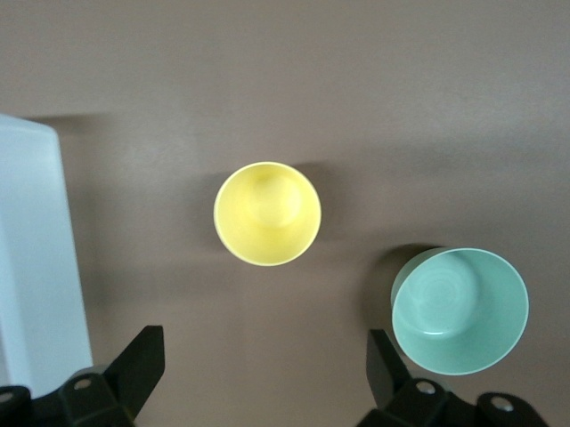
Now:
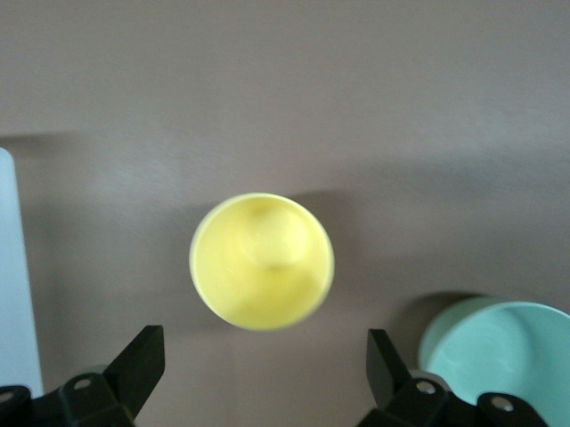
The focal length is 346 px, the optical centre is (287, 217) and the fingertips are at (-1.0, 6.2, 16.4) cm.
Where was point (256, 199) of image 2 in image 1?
[262, 167]
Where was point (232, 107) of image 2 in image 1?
[239, 92]
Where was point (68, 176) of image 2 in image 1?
[103, 150]
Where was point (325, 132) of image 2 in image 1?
[317, 114]
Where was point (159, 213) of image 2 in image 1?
[180, 181]
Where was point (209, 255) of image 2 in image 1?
[225, 211]
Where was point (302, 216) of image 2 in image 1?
[298, 181]
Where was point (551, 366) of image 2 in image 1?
[492, 300]
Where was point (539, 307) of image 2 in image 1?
[478, 250]
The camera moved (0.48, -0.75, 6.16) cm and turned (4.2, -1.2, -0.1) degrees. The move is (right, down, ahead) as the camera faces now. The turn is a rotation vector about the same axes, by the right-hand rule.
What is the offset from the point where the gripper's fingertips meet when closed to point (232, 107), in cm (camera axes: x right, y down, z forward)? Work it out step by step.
In image 1: (239, 92)
Lens distortion: small
With the camera's turn undone = (239, 92) rotated by (-4.2, 1.2, 0.1) degrees = (248, 120)
Shift in x = 248 - 232 = 16 px
Pixels from centre = 248 - 287 = -39 px
Depth = (focal length × move right - pixels from centre × move ahead) / shift = (346 × 0.48 - (-39) × 6.16) / 16 = (166.08 - (-240.24)) / 16 = 406.32 / 16 = 25.4 cm
Right of the camera = (x - centre x) × depth / focal length = (232 - 287) × 25.4 / 346 = -4.0 cm
Down from the camera = (y - centre y) × depth / focal length = (107 - 217) × 25.4 / 346 = -8.1 cm
From the fingertips = (right, down, depth) - fingertips = (-4.0, -8.1, 25.4) - (-1.0, 6.2, 16.4) = (-3.0, -14.3, 9.0) cm
Would the fingertips close on that exact spot? no
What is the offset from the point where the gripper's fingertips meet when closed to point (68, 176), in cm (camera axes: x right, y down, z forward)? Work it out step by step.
In image 1: (103, 150)
Lens distortion: small
With the camera's turn undone = (103, 150) rotated by (-4.2, 1.2, 0.1) degrees = (114, 176)
Shift in x = 114 - 68 = 46 px
Pixels from centre = 114 - 287 = -173 px
Depth = (focal length × move right - pixels from centre × move ahead) / shift = (346 × 0.48 - (-173) × 6.16) / 46 = (166.08 - (-1065.68)) / 46 = 1231.76 / 46 = 26.8 cm
Right of the camera ≈ -17.2 cm
Down from the camera ≈ -3.2 cm
From the fingertips = (right, down, depth) - fingertips = (-17.2, -3.2, 26.8) - (-1.0, 6.2, 16.4) = (-16.2, -9.4, 10.4) cm
Would the fingertips close on that exact spot? no
